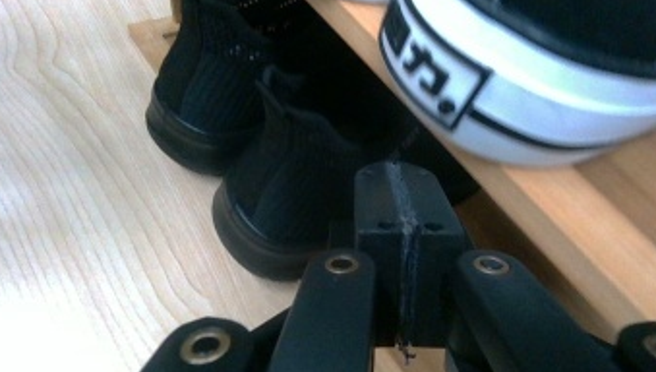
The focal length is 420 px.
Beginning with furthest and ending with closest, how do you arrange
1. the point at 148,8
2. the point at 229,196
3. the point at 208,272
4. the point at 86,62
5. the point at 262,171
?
the point at 148,8 → the point at 86,62 → the point at 208,272 → the point at 229,196 → the point at 262,171

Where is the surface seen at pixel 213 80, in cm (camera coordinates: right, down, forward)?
(-6.4, -5.9, 23.8)

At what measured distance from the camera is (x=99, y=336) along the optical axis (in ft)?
0.771

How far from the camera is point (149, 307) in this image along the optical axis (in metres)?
0.248

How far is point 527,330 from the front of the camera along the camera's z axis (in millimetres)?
57

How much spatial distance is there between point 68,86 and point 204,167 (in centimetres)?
13.4

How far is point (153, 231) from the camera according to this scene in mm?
272

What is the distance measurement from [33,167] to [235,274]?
5.83 inches

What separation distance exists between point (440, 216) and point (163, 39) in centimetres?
33.2

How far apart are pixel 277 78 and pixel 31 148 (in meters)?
0.197

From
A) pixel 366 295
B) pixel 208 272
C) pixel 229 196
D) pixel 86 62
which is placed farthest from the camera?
pixel 86 62

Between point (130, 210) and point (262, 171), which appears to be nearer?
point (262, 171)

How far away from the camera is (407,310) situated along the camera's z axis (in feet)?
0.269

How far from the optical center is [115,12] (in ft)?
1.213

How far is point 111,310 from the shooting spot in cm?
24.3

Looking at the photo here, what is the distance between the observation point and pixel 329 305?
0.210 ft

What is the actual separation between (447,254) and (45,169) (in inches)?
11.34

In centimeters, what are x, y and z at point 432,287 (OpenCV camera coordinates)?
(2.0, 2.0, 8.1)

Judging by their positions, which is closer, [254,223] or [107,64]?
[254,223]

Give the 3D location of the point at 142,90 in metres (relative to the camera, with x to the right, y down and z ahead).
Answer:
(-0.143, -0.074, 0.331)

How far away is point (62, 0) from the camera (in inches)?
14.35

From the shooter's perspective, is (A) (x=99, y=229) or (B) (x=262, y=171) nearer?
(B) (x=262, y=171)
